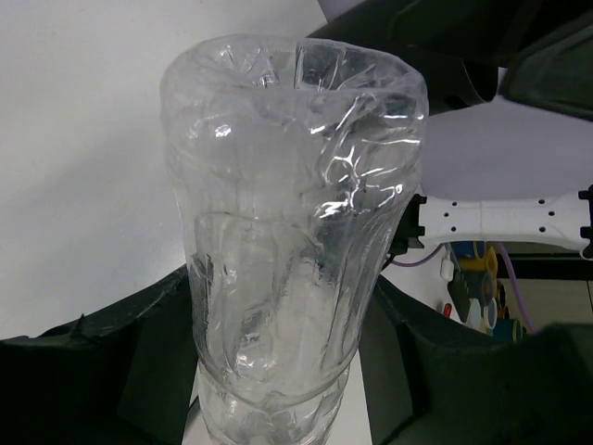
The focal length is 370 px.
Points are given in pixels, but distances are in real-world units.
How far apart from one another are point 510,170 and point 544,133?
9.5 centimetres

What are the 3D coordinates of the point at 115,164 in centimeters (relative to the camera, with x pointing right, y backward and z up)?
(-18.0, -36.0, 6.1)

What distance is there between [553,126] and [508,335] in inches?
107.08

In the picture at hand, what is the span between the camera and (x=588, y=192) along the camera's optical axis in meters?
0.431

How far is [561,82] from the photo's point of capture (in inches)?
4.39

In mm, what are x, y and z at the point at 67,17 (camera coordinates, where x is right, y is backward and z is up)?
(-215, -337, 196)

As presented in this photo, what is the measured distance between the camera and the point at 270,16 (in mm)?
538

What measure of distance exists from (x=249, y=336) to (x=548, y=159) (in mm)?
784

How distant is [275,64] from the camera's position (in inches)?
4.49

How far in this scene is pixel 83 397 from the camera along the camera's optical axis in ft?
0.207

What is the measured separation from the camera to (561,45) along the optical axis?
106mm

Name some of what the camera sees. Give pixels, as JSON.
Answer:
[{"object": "bottle", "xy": [292, 232]}]

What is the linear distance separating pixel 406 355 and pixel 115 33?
0.423 meters

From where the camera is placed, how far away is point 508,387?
4.5 centimetres

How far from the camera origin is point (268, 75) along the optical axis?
11.5 centimetres

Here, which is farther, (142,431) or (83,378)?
(142,431)

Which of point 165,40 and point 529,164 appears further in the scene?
point 529,164

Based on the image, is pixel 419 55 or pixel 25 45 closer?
pixel 25 45
